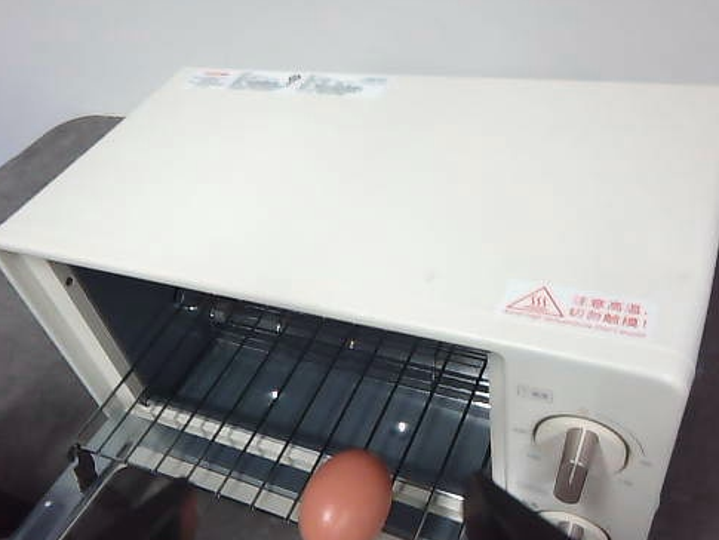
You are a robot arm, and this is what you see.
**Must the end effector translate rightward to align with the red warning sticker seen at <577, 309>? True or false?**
True

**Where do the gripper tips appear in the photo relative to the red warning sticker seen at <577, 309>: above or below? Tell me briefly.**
The gripper tips appear below the red warning sticker seen at <577, 309> in the photo.

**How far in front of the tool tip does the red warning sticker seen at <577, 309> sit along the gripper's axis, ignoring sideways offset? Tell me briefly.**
About 13.6cm along the axis.

